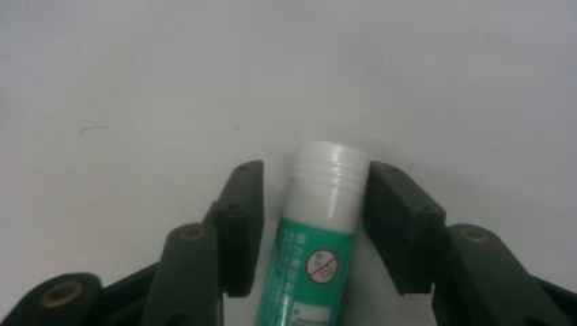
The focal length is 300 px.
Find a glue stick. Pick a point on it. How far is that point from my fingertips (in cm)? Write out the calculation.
Where the fingertips would meet: pixel (311, 180), depth ≈ 11.2 cm
Glue stick: pixel (323, 204), depth ≈ 8.9 cm
Forward = object depth − fingertip depth = 8.9 − 11.2 = -2.3 cm
Right of the fingertips ≈ 0.2 cm
Down from the fingertips ≈ 0.6 cm
Distance = √(forward² + right² + down²) = √((-2.3)² + 0.2² + 0.6²) = 2.4 cm
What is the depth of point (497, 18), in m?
0.12
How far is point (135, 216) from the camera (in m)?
0.12
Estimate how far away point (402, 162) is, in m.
0.11
